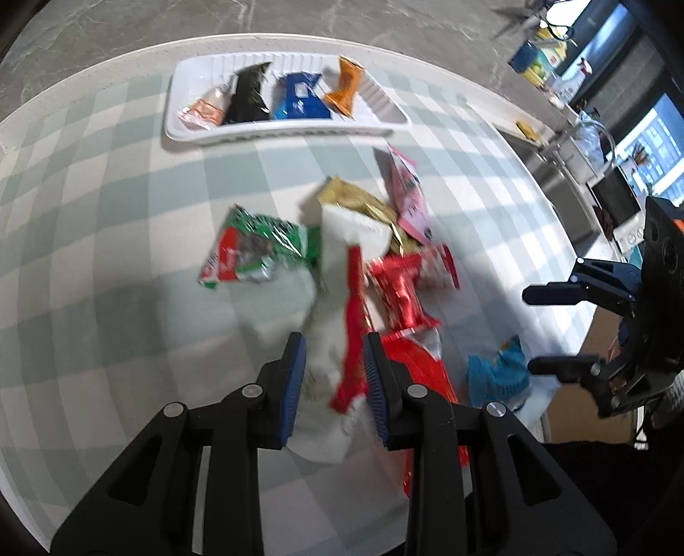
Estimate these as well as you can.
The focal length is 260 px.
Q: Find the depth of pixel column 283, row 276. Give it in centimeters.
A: It's about 18.9 cm away.
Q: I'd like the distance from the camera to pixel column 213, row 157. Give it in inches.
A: Roughly 8.3 in.
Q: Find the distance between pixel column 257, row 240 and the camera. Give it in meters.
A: Its depth is about 0.176 m.
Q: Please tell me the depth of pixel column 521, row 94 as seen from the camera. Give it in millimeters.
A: I'd estimate 520 mm.
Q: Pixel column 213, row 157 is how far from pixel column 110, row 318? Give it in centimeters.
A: My estimate is 16.5 cm.
